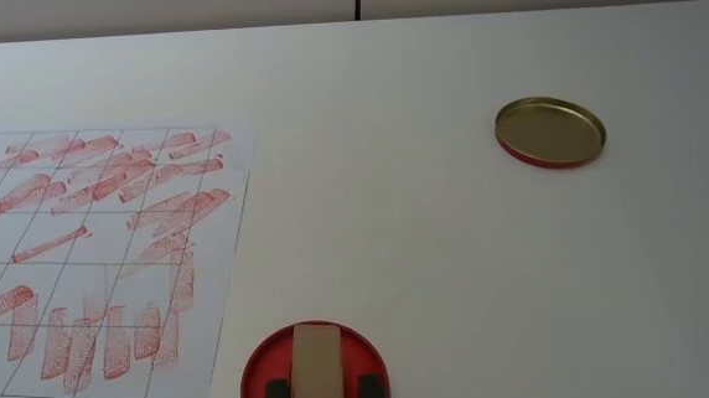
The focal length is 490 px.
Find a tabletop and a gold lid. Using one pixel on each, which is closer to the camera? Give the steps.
Tabletop: at (472, 280), depth ≈ 25.1 cm
Gold lid: at (549, 130), depth ≈ 30.9 cm
Depths: 25.1 < 30.9
Closer: tabletop
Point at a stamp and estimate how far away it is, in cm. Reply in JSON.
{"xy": [317, 391], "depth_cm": 16.4}
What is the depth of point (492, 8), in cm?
40.5
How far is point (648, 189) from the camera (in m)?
0.283
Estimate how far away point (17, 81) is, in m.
0.374
